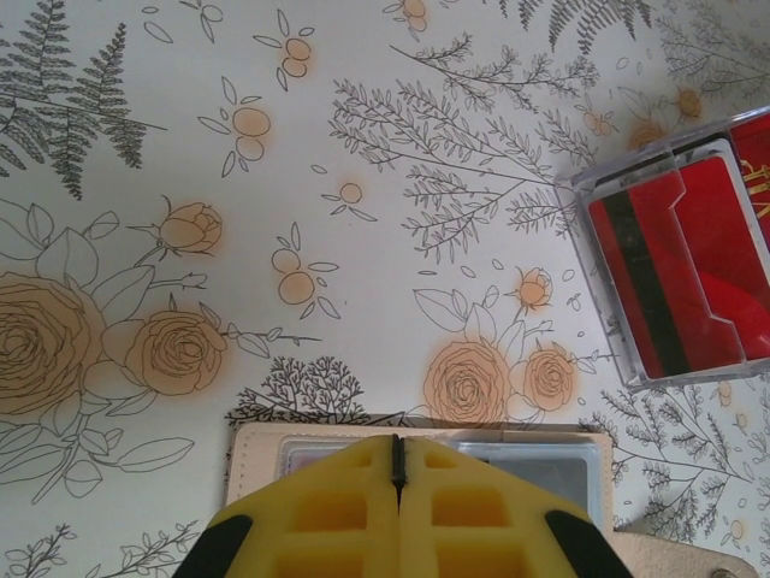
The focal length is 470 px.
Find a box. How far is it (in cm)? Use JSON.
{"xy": [671, 240], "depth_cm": 19.9}
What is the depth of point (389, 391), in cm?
17.1
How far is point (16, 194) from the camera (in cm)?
13.4
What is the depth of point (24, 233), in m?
0.134
